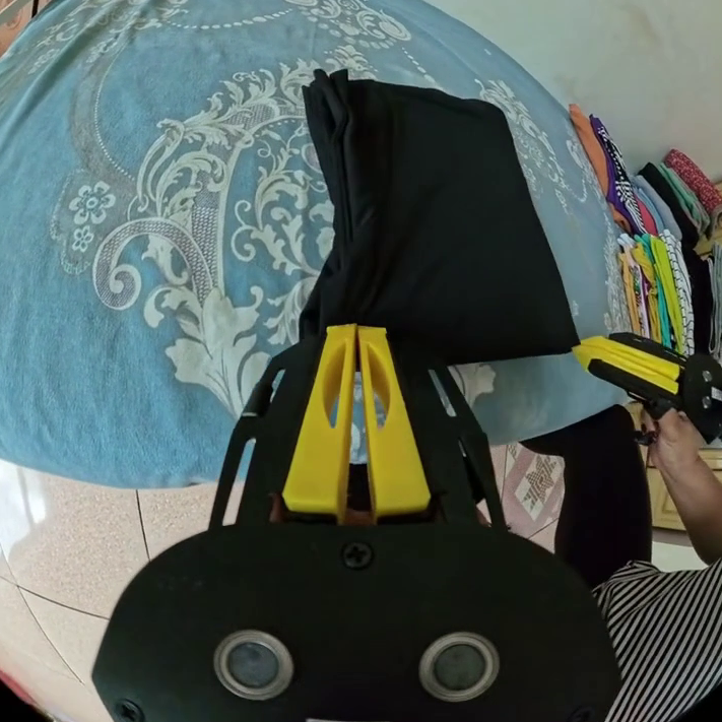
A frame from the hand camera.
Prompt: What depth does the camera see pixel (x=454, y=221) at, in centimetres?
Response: 35.0 centimetres

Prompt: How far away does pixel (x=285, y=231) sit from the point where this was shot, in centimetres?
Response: 27.5 centimetres

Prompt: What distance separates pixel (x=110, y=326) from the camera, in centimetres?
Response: 19.5 centimetres

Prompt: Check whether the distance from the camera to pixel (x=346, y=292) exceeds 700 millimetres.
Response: no

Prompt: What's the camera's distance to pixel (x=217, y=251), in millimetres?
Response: 244 millimetres

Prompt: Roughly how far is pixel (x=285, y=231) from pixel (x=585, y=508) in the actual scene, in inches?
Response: 34.1 inches

